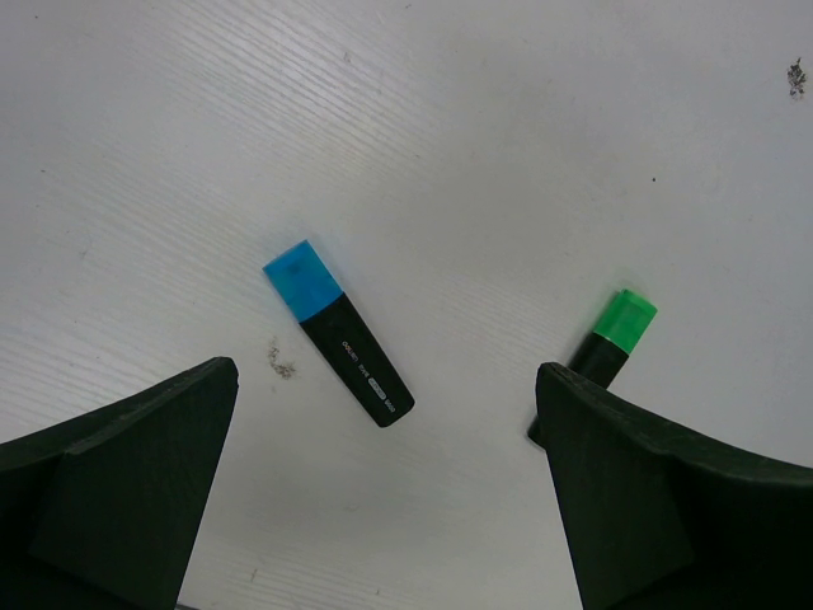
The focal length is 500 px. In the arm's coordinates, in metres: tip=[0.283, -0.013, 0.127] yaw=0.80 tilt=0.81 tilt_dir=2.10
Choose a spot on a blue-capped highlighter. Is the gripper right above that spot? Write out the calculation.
Blue-capped highlighter: pixel (323, 310)
Going straight down, the gripper lands at: (337, 326)
Gap right in the picture ≈ -0.007 m
Gap up in the picture ≈ 0.009 m
Picture right, in the arm's axes = (cos(yaw), sin(yaw)) = (cos(0.80), sin(0.80)) = (0.697, 0.717)
Picture up, in the arm's axes = (-sin(yaw), cos(yaw)) = (-0.717, 0.697)
Move = gap right × picture right + gap up × picture up = -0.007 × (0.697, 0.717) + 0.009 × (-0.717, 0.697) = (-0.011, 0.001) m
Goal = tip + move = (0.283, -0.013) + (-0.011, 0.001) = (0.272, -0.012) m
Distance to move = √((-0.011)² + 0.001²) = 0.011 m
Lined up (within 0.02 m)? 0.011 < 0.02, so yes
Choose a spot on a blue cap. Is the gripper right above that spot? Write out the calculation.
Blue cap: pixel (297, 273)
Going straight down, the gripper lands at: (337, 326)
Gap right in the picture ≈ -0.019 m
Gap up in the picture ≈ 0.026 m
Picture right, in the arm's axes = (cos(yaw), sin(yaw)) = (cos(0.80), sin(0.80)) = (0.697, 0.717)
Picture up, in the arm's axes = (-sin(yaw), cos(yaw)) = (-0.717, 0.697)
Move = gap right × picture right + gap up × picture up = -0.019 × (0.697, 0.717) + 0.026 × (-0.717, 0.697) = (-0.032, 0.004) m
Goal = tip + move = (0.283, -0.013) + (-0.032, 0.004) = (0.251, -0.009) m
Distance to move = √((-0.032)² + 0.004²) = 0.032 m
Lined up (within 0.02 m)? 0.032 ≥ 0.02, so no
